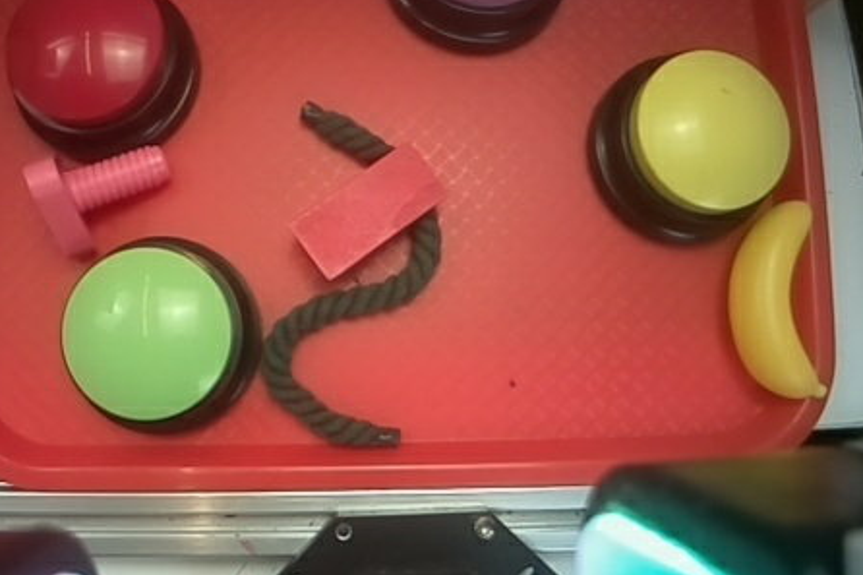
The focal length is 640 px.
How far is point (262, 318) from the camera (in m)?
0.287
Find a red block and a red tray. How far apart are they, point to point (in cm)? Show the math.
Red block: pixel (368, 213), depth ≈ 27.0 cm
Red tray: pixel (542, 388), depth ≈ 29.0 cm
Offset in the image plane ≈ 11.0 cm
Depth offset = 29.0 - 27.0 = 2.0 cm
Straight-line distance = √(offset in the image plane² + depth offset²) = √(11.0² + 2.0²) = 11.2 cm
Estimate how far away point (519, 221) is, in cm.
29.3
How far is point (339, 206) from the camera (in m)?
0.270
